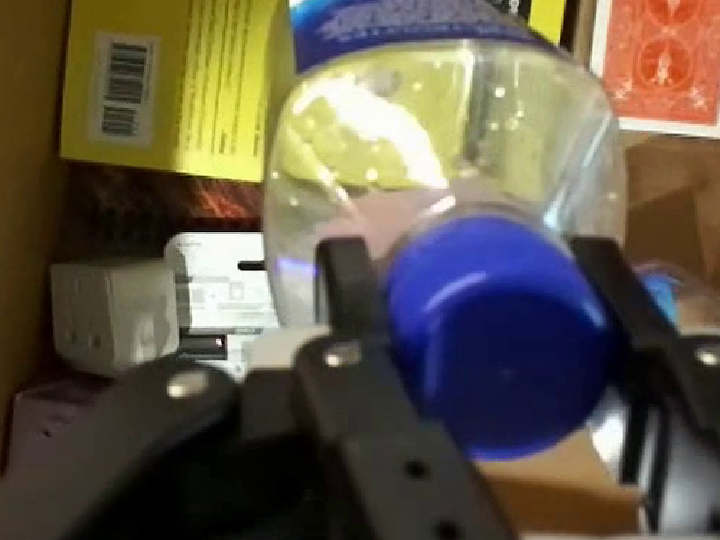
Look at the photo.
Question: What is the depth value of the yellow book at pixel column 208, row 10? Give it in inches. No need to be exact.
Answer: 17 in

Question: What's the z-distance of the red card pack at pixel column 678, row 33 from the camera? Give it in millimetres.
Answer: 479 mm

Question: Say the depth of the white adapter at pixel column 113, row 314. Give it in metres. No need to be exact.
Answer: 0.45 m

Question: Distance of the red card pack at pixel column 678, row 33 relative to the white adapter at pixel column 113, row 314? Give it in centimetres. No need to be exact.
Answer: 28 cm

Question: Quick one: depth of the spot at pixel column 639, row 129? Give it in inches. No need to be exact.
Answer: 19 in

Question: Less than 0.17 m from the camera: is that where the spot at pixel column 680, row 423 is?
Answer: yes

